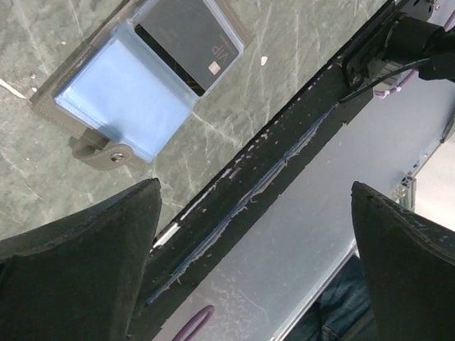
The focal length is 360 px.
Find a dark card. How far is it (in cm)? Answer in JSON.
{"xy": [179, 29], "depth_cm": 26.6}
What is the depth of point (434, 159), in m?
0.977
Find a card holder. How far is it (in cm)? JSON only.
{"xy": [120, 94], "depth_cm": 25.9}
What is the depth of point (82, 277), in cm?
8.7
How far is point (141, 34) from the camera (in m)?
0.250
